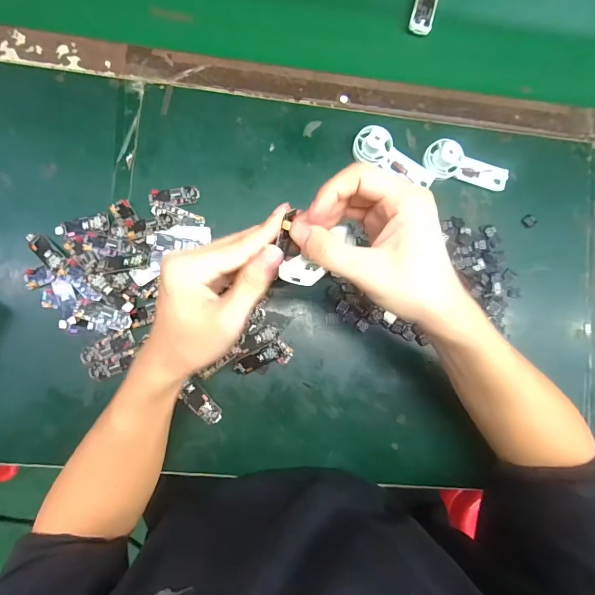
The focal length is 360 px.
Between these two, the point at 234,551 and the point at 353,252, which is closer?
the point at 353,252

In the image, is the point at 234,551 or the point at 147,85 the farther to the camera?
the point at 147,85

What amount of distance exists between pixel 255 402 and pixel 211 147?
0.27m

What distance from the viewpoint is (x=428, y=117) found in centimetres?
39.9

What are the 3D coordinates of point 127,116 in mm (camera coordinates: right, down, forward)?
(-177, -188, 377)

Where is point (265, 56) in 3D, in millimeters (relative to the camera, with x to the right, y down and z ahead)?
(-46, -351, 527)

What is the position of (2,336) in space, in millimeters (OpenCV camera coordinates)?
(-291, 38, 357)

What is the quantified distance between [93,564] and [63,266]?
25.8cm

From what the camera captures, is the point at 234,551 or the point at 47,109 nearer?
the point at 234,551

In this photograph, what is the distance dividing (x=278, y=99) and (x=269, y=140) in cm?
4.7

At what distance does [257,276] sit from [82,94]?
305 millimetres

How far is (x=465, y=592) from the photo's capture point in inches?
8.61

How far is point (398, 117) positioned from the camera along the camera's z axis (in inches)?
15.75

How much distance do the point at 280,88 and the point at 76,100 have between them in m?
0.21

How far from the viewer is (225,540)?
0.28m

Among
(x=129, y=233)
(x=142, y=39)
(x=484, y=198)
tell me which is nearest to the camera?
(x=129, y=233)

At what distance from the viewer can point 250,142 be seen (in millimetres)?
387

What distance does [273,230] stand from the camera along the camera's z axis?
243mm

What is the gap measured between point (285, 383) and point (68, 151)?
0.33 meters

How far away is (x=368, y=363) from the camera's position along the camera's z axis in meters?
0.38

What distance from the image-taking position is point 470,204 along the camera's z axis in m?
0.40

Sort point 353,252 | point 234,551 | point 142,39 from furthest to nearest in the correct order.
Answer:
point 142,39
point 234,551
point 353,252

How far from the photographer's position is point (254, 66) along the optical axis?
0.40 meters
